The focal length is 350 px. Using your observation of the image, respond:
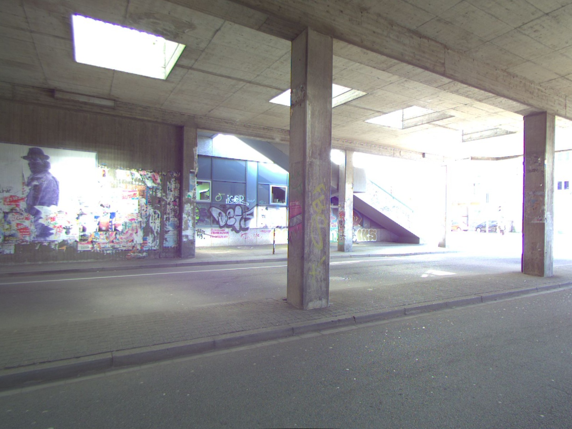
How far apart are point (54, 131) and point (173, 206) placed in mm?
3986

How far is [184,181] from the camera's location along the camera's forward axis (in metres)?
12.4

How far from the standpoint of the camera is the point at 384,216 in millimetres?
20125

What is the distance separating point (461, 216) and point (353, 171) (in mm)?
44886

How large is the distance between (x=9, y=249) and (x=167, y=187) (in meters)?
4.62

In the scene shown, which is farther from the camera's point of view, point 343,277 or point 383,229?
point 383,229

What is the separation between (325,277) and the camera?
854cm

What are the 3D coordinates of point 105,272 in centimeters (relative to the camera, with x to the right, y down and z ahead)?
(-463, 144, 929)

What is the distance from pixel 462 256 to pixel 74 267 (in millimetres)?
13312

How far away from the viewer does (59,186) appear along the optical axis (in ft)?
35.8

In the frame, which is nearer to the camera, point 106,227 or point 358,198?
point 106,227

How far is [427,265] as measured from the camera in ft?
35.2

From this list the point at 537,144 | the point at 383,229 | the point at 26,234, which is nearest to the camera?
the point at 537,144

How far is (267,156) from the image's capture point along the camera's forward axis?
16.3 m

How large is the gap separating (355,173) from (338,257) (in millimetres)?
5299

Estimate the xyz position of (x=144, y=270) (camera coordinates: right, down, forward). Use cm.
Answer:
(-388, 147, 986)

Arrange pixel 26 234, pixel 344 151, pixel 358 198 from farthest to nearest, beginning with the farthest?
pixel 358 198 > pixel 344 151 > pixel 26 234

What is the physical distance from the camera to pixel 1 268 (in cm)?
940

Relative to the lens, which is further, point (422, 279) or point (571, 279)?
point (571, 279)

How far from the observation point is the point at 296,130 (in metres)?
5.34

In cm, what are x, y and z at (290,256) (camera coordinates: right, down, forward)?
(7, 62, 542)

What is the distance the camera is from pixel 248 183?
57.5 feet

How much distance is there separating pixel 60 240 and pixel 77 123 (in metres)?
3.42
